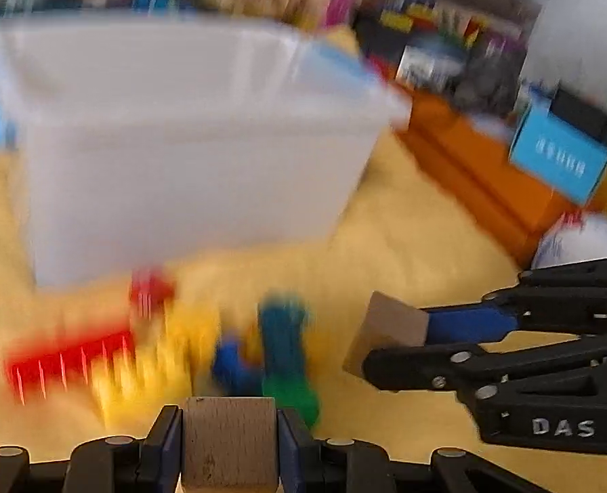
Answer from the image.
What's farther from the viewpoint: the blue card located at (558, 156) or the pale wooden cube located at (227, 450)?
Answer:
The blue card.
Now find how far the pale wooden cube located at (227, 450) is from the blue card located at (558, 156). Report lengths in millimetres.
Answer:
448 millimetres.
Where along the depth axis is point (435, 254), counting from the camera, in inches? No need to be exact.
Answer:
17 inches.
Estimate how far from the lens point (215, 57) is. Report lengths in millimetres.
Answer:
403 millimetres.
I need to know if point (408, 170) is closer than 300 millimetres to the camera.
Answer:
No.
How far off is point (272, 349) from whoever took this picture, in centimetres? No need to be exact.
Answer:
27 centimetres.
